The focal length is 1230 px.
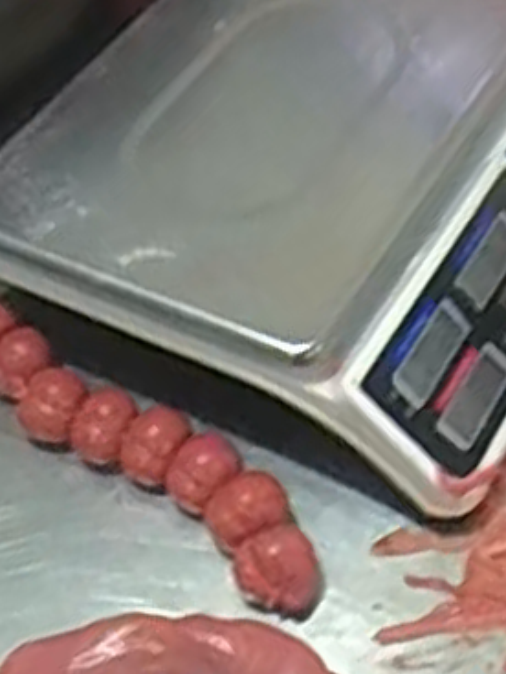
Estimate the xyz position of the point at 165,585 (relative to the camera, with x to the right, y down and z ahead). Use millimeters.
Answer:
(-44, 125, 615)

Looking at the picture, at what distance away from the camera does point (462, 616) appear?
1.936 feet

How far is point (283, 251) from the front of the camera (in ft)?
2.054

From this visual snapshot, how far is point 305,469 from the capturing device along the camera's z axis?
2.139ft

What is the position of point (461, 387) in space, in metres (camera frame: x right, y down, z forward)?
(0.106, 0.026, 0.623)

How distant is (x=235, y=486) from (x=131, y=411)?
0.076 metres

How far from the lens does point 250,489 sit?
0.610 m

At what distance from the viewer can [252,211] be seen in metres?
0.648

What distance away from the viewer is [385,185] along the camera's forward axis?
0.646 m

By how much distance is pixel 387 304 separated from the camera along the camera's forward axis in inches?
24.20

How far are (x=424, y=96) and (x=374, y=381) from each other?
0.629ft

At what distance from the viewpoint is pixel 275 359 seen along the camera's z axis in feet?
1.951

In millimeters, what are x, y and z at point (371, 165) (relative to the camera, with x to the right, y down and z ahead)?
(63, -91, 657)

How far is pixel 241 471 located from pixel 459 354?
12.7cm

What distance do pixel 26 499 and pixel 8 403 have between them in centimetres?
5.7

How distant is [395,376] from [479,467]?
0.211 ft

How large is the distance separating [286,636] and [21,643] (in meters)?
0.130

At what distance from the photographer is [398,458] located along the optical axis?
1.951 ft
